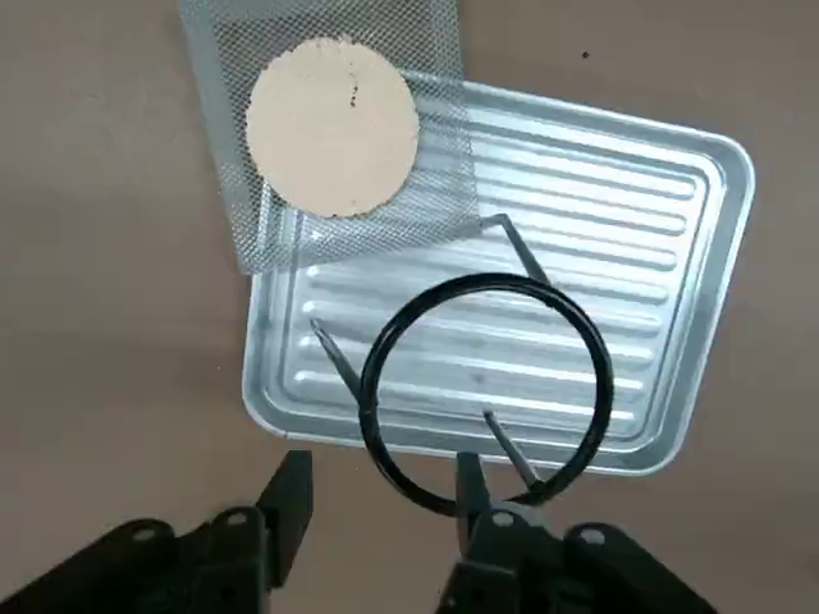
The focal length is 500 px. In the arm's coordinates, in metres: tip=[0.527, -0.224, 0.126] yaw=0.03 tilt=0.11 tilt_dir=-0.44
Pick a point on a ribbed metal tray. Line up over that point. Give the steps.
Ribbed metal tray: pixel (666, 256)
Where the gripper would land: (385, 474)
Error right in the image ≈ 0.165 m
Error up in the image ≈ 0.059 m
Image right, in the arm's axes = (cos(yaw), sin(yaw)) = (cos(0.03), sin(0.03)) = (1.000, 0.030)
Image up, in the arm's axes = (-sin(yaw), cos(yaw)) = (-0.030, 1.000)
Move = error right × image right + error up × image up = 0.165 × (1.000, 0.030) + 0.059 × (-0.030, 1.000) = (0.163, 0.064) m
Goal = tip + move = (0.527, -0.224) + (0.163, 0.064) = (0.690, -0.160) m
Length of the move = √(0.163² + 0.064²) = 0.175 m
Lined up already (within 0.02 m)? 0.175 ≥ 0.02, so no
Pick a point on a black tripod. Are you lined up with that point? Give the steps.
Black tripod: pixel (486, 280)
Where the gripper would land: (385, 474)
Error right in the image ≈ 0.032 m
Error up in the image ≈ 0.061 m
Image right, in the arm's axes = (cos(yaw), sin(yaw)) = (cos(0.03), sin(0.03)) = (1.000, 0.030)
Image up, in the arm's axes = (-sin(yaw), cos(yaw)) = (-0.030, 1.000)
Move = error right × image right + error up × image up = 0.032 × (1.000, 0.030) + 0.061 × (-0.030, 1.000) = (0.030, 0.062) m
Goal = tip + move = (0.527, -0.224) + (0.030, 0.062) = (0.557, -0.162) m
Length of the move = √(0.030² + 0.062²) = 0.069 m
Lined up (within 0.02 m)? 0.069 ≥ 0.02, so no
